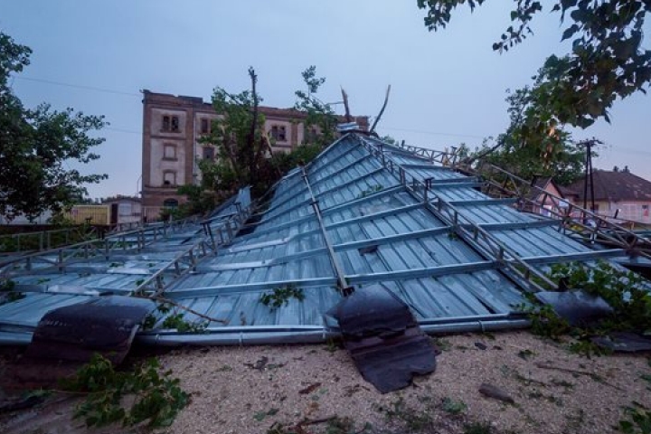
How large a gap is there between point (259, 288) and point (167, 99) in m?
40.4

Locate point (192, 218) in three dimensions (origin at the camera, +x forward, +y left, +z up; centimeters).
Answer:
(1742, 679, -6)

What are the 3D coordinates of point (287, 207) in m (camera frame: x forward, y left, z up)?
(12.14, 1.33, 0.34)

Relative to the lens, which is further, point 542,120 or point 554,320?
point 554,320

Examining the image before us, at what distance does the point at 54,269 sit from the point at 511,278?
9.68 meters

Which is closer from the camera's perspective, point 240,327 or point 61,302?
point 240,327

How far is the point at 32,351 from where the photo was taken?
13.0ft

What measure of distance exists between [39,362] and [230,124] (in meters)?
16.4

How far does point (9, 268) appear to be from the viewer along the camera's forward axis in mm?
6809

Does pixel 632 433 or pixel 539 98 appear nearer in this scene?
pixel 632 433

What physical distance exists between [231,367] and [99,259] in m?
6.96

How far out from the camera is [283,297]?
579 centimetres

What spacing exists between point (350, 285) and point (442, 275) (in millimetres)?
1629

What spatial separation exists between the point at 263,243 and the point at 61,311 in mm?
4944

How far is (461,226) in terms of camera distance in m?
7.25

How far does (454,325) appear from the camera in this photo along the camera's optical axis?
4546mm

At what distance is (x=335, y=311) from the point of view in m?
4.45

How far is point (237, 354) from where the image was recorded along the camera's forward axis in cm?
432

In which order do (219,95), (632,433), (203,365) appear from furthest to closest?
(219,95), (203,365), (632,433)

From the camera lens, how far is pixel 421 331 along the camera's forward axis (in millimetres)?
4233

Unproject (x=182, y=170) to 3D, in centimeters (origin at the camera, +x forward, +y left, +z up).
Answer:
(4029, 1689, 550)

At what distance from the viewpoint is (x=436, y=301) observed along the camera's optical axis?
17.2ft

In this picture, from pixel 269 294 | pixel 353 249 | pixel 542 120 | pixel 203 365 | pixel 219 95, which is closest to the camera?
pixel 542 120
